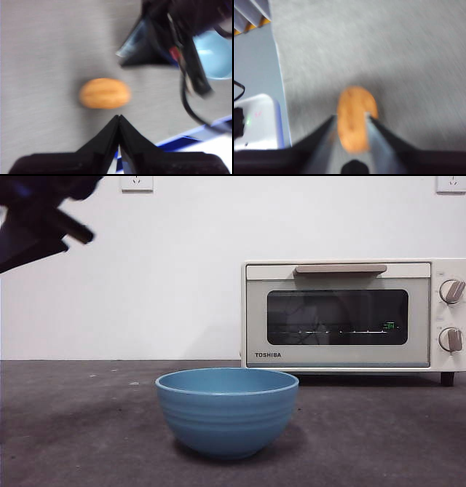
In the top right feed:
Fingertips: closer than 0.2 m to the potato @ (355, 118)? Yes.
